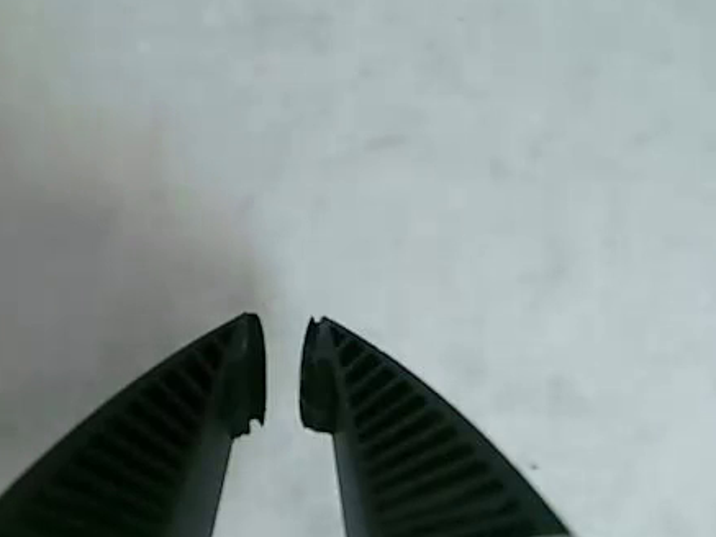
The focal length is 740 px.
Is the spot at (380, 397) nearer to the point the photo was taken from than the spot at (28, 77)? Return a boolean. Answer: True
please estimate depth for the spot at (623, 524) Answer: Approx. 18.1 cm
What's the depth of the spot at (490, 157) in this frame? Answer: Approx. 17.0 cm
How long would a straight line from the spot at (652, 529) to the spot at (290, 100) be? Answer: Approx. 13.4 cm
How far from the camera would you say the spot at (652, 529) is? Answer: Approx. 18.4 cm
Checking: how far is the spot at (346, 59) from my camera right now? Answer: Approx. 16.1 cm
